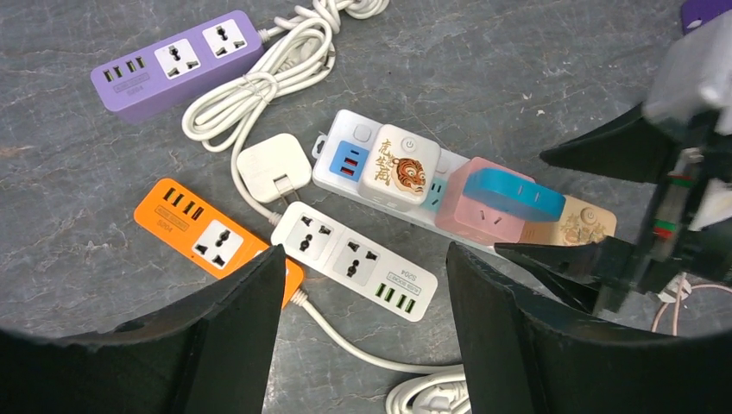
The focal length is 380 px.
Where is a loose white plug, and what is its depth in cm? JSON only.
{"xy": [273, 168], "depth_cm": 36.6}
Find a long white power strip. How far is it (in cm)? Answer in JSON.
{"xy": [328, 159], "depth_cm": 35.8}
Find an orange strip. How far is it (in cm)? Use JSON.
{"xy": [203, 228], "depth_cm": 33.3}
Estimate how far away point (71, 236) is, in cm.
34.7
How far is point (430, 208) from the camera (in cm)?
36.1
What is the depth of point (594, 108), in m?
0.441
